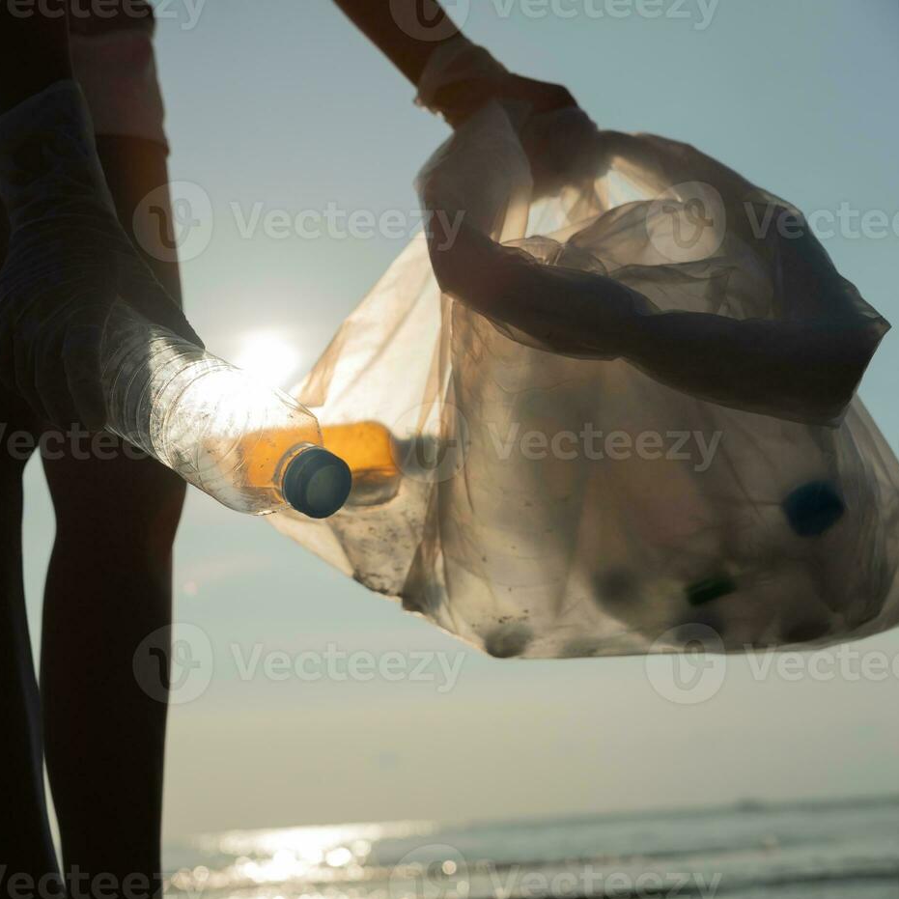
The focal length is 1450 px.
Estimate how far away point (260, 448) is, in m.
0.726
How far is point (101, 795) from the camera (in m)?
1.078
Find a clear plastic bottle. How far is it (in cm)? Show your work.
Location: (215, 422)
Endpoints: (105, 348), (341, 507)
Span in pixels = sqrt((341 - 105)^2 + (507 - 348)^2) = 285 px
Physical span ≈ 15.0 cm
Depth = focal length * physical span / span in pixels = 1450 * 15.0 / 285 = 76.3 cm
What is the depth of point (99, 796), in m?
1.077
